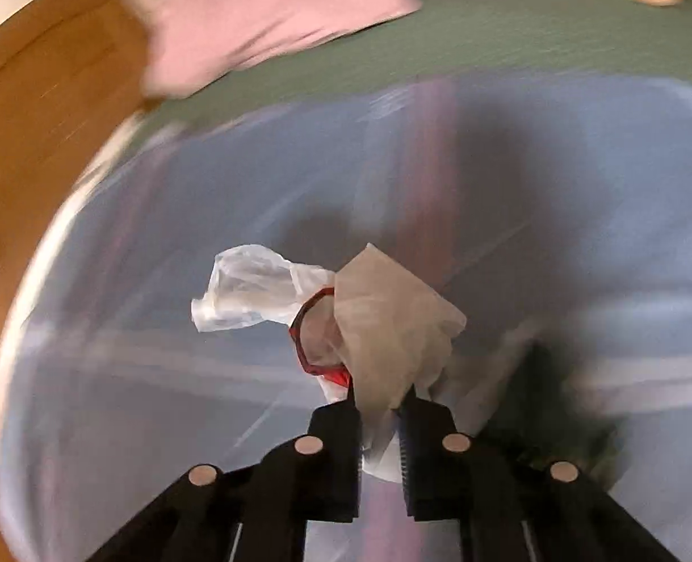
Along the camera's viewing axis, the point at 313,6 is 16 in out.
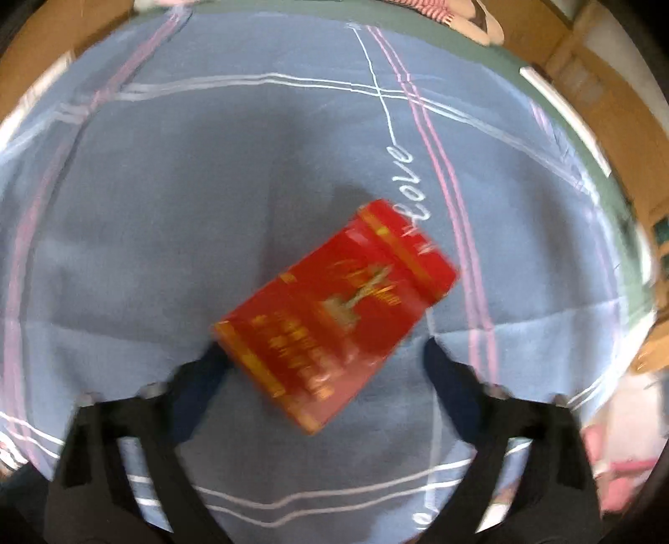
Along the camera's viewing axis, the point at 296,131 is 6 in out.
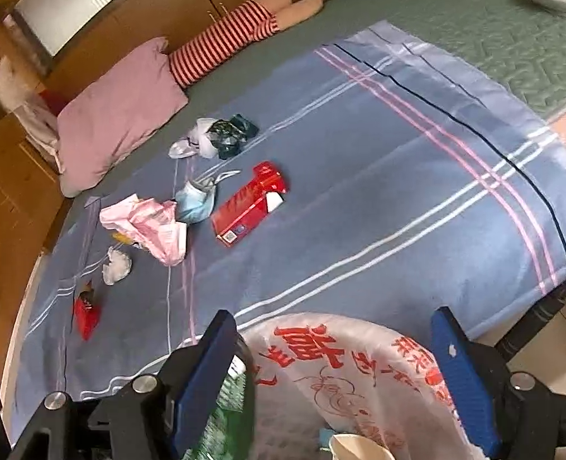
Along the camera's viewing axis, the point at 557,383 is 14 in out.
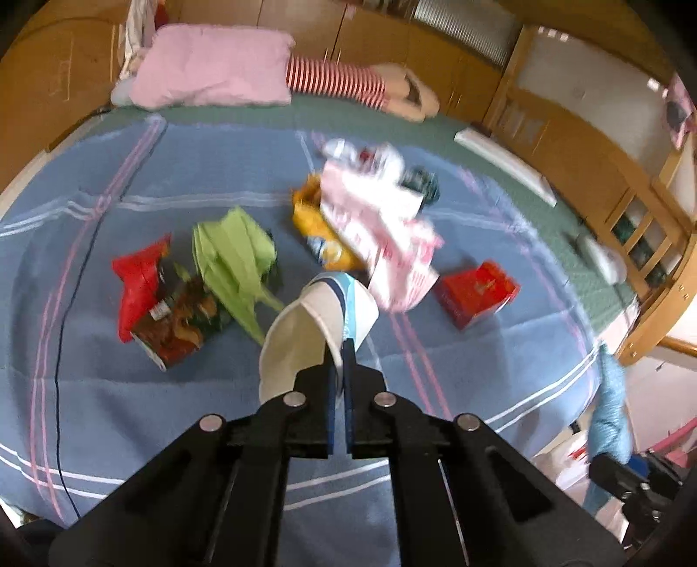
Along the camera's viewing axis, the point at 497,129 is 50 in out.
